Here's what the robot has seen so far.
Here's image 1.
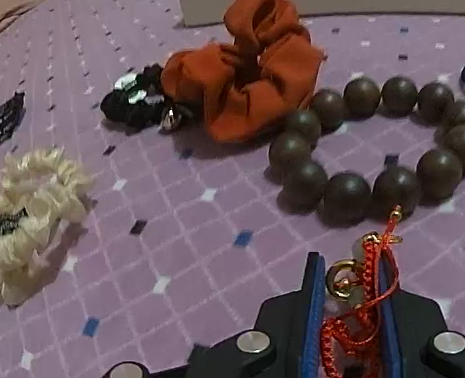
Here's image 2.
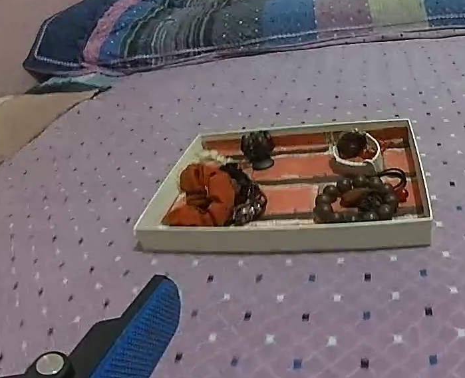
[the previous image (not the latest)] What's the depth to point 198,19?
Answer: about 37.7 cm
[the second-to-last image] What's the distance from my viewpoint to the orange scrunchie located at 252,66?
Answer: about 22.7 cm
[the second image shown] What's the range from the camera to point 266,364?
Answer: about 31.8 cm
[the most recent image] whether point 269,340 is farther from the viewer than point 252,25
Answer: no
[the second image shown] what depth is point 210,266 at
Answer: about 44.5 cm
